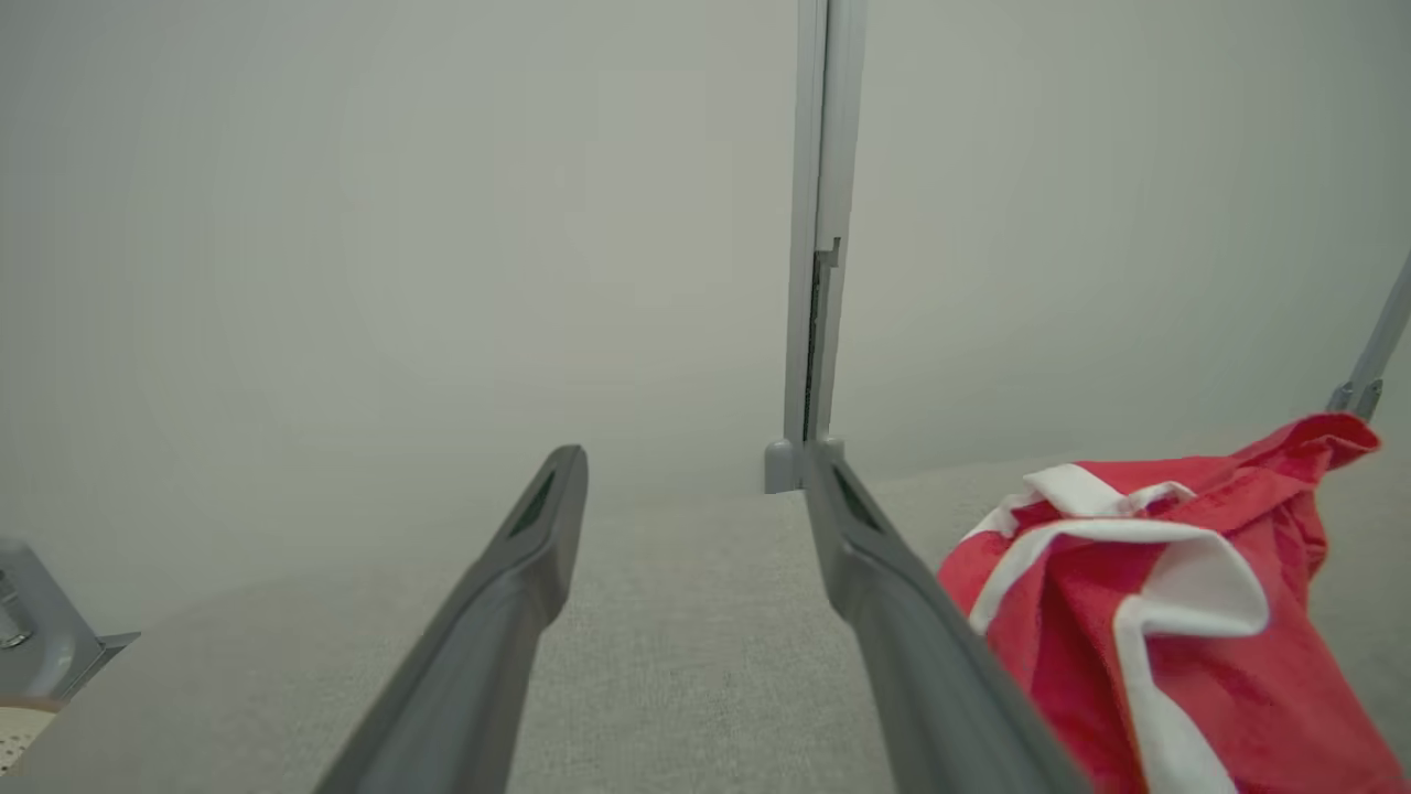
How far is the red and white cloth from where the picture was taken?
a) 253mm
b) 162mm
b
